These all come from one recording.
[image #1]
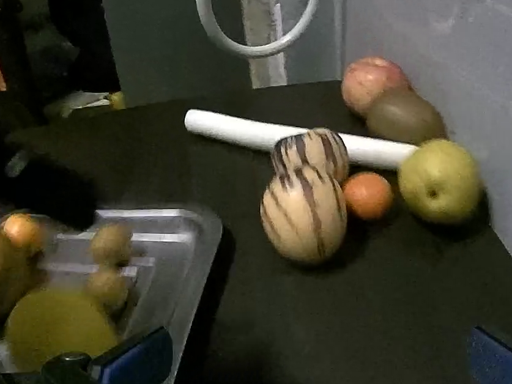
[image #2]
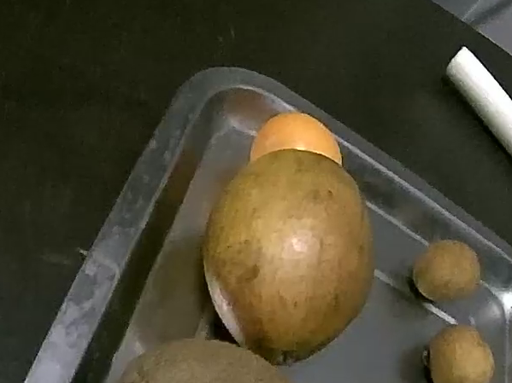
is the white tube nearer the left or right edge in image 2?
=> Right
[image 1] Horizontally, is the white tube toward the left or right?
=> Right
